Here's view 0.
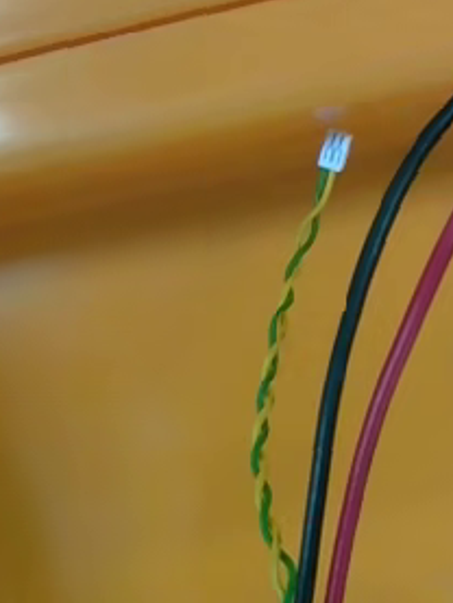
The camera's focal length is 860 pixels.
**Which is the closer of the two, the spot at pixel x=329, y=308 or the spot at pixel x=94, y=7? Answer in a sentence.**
Between the spot at pixel x=94, y=7 and the spot at pixel x=329, y=308, the nearer to the camera turns out to be the spot at pixel x=94, y=7.

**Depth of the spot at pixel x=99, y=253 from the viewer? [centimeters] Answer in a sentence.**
The distance from the camera to the spot at pixel x=99, y=253 is 19.8 cm.

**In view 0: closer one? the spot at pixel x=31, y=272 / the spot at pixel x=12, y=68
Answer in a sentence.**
Comparing the spot at pixel x=31, y=272 with the spot at pixel x=12, y=68, the nearer to the camera is the spot at pixel x=12, y=68.

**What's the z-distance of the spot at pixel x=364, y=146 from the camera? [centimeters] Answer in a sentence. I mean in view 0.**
Along the camera's viewing axis, the spot at pixel x=364, y=146 is 18.0 cm out.

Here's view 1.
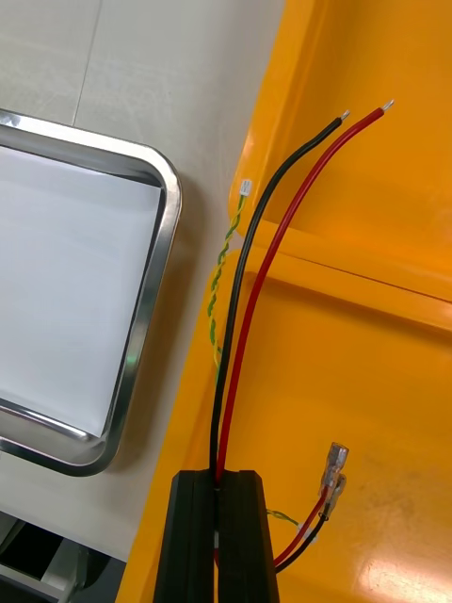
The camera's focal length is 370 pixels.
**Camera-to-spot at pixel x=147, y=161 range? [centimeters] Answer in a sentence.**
From the lens, the spot at pixel x=147, y=161 is about 25.6 cm away.

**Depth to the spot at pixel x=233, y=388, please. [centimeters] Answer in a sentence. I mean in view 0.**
The camera sees the spot at pixel x=233, y=388 at a depth of 19.7 cm.

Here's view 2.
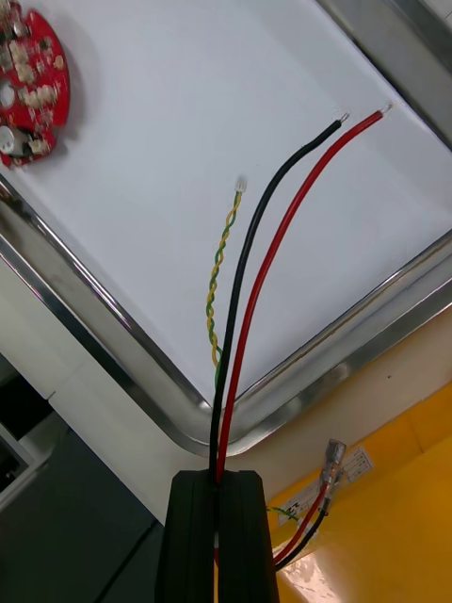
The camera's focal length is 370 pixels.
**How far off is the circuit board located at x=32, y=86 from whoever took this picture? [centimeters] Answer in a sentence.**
The camera's distance to the circuit board located at x=32, y=86 comes out to 22.8 cm.

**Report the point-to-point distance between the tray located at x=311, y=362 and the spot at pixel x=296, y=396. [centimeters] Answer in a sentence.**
The vector from the tray located at x=311, y=362 to the spot at pixel x=296, y=396 has a length of 2.4 cm.

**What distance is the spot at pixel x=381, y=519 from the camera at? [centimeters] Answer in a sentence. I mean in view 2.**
The spot at pixel x=381, y=519 is at a depth of 25.9 cm.

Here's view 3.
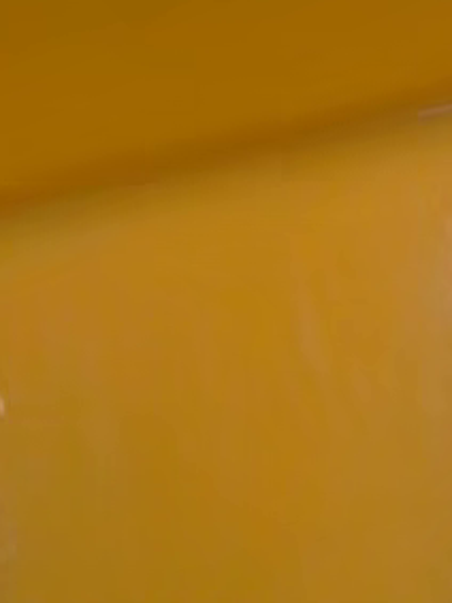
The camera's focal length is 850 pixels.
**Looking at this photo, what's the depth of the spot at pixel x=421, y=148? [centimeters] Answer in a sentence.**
Seen from the camera, the spot at pixel x=421, y=148 lies at a depth of 10.8 cm.

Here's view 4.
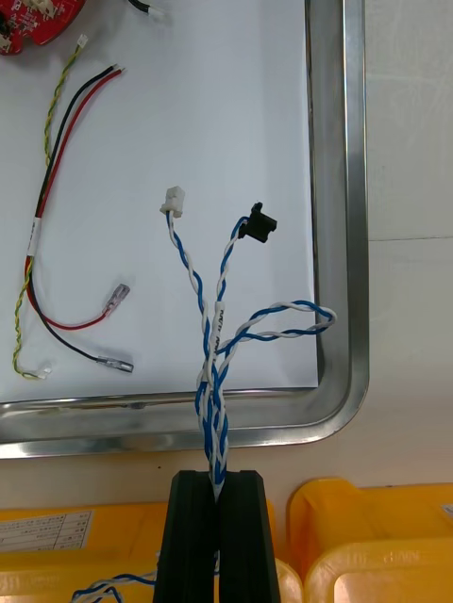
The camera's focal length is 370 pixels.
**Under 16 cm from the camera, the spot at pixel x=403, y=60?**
No.

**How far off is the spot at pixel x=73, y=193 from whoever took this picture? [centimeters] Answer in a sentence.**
Along the camera's viewing axis, the spot at pixel x=73, y=193 is 22.2 cm out.

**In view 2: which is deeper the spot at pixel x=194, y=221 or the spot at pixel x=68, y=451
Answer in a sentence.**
Of the spot at pixel x=194, y=221 and the spot at pixel x=68, y=451, the camera is farther from the spot at pixel x=68, y=451.

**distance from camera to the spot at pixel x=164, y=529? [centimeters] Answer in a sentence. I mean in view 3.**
The distance between the lens and the spot at pixel x=164, y=529 is 10.1 cm.

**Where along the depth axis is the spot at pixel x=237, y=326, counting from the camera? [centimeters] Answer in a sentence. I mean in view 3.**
The spot at pixel x=237, y=326 is at a depth of 10.5 cm.

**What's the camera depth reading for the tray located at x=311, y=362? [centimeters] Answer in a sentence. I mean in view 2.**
The range from the camera to the tray located at x=311, y=362 is 23.1 cm.

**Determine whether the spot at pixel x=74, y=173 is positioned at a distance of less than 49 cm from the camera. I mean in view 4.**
Yes.

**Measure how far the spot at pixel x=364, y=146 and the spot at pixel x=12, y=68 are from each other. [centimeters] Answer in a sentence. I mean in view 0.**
The straight-line distance between the spot at pixel x=364, y=146 and the spot at pixel x=12, y=68 is 7.7 cm.

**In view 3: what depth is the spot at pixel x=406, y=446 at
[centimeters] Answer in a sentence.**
As far as I can tell, the spot at pixel x=406, y=446 is 10.3 cm from the camera.

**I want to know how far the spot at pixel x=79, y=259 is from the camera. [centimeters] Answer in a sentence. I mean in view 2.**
The distance between the lens and the spot at pixel x=79, y=259 is 26.1 cm.

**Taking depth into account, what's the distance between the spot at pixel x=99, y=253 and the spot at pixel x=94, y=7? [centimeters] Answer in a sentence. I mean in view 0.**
The segment joining the spot at pixel x=99, y=253 and the spot at pixel x=94, y=7 has a length of 7.8 cm.

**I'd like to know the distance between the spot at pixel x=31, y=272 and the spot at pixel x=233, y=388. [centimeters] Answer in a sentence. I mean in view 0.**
The distance from the spot at pixel x=31, y=272 to the spot at pixel x=233, y=388 is 5.2 cm.

